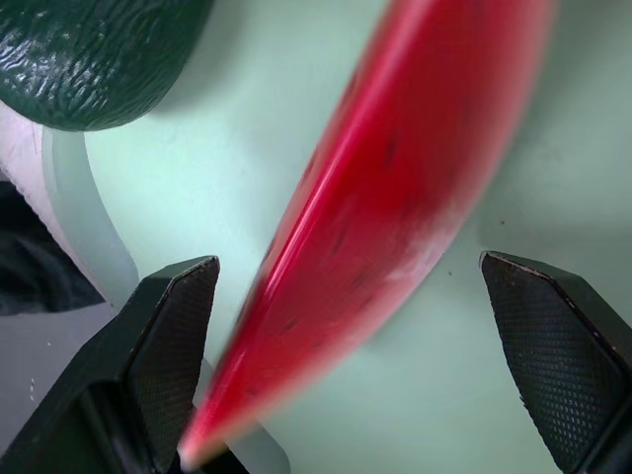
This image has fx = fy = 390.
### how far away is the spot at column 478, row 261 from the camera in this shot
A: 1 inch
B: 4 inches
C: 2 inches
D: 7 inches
B: 4 inches

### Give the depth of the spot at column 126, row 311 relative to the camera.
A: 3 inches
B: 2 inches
A: 3 inches

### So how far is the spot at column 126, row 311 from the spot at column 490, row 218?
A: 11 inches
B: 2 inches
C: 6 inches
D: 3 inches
D: 3 inches

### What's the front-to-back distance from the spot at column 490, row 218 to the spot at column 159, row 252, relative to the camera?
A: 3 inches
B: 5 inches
A: 3 inches

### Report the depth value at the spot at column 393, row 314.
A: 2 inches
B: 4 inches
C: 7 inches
B: 4 inches

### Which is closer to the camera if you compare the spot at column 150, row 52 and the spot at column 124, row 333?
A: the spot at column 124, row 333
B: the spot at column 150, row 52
A: the spot at column 124, row 333

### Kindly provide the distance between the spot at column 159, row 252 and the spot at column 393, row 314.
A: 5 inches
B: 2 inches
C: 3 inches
A: 5 inches

